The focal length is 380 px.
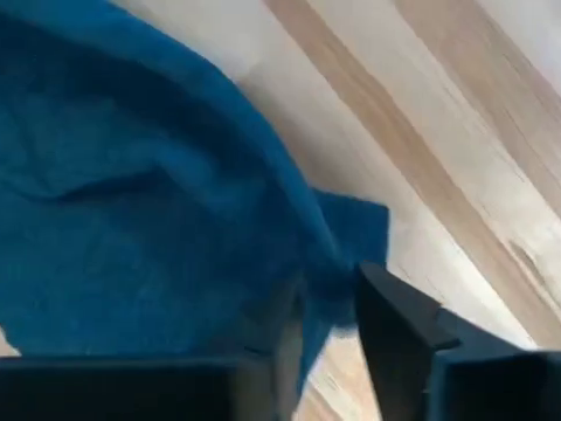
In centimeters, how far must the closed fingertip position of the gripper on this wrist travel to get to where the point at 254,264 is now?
6.9

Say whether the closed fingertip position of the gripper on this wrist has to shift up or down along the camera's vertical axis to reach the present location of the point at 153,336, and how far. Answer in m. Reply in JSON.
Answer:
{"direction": "down", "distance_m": 0.041}

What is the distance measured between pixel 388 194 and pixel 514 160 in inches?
2.35

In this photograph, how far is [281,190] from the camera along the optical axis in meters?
0.164

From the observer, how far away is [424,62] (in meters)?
0.171

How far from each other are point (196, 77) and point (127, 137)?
0.042m

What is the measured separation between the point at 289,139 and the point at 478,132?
0.289ft

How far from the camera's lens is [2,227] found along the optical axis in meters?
0.190

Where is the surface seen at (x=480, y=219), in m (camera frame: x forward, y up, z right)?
(0.176, -0.004, 0.095)

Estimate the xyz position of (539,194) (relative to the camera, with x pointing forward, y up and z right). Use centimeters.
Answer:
(17.2, 0.7, 12.1)

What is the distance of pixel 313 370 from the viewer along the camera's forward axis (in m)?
0.194

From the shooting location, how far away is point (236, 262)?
0.573ft

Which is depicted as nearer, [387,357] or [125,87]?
[387,357]

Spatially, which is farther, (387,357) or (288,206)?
(288,206)

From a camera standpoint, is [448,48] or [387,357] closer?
[387,357]

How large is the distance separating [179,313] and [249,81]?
0.378ft

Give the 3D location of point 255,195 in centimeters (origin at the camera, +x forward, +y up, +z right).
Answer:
(16.9, 0.6, -1.1)

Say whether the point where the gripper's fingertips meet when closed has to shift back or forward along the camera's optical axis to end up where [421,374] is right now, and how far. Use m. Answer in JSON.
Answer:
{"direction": "back", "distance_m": 0.046}

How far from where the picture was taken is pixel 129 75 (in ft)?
0.561

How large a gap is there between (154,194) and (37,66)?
0.263 ft

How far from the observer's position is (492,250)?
17.7 cm

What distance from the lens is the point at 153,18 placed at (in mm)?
183

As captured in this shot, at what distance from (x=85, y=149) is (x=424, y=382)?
0.171m

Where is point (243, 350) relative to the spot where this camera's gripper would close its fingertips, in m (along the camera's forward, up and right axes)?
(-0.049, -0.003, -0.020)

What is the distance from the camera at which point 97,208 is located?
0.602 feet
